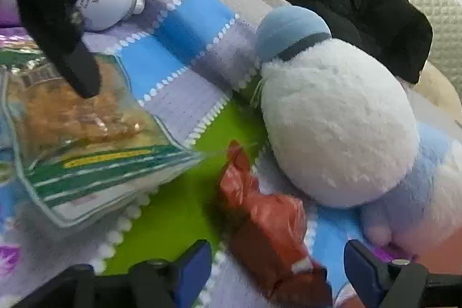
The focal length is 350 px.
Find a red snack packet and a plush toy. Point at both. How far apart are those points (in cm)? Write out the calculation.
Red snack packet: at (273, 240), depth ≈ 17.3 cm
Plush toy: at (347, 128), depth ≈ 23.5 cm
Offset across the image ≈ 8.1 cm
Depth offset = 23.5 - 17.3 = 6.2 cm
Total distance = sqrt(offset across the image^2 + depth offset^2) = sqrt(8.1^2 + 6.2^2) = 10.2 cm
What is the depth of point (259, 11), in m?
0.367
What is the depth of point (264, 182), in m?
0.247
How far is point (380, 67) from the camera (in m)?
0.269
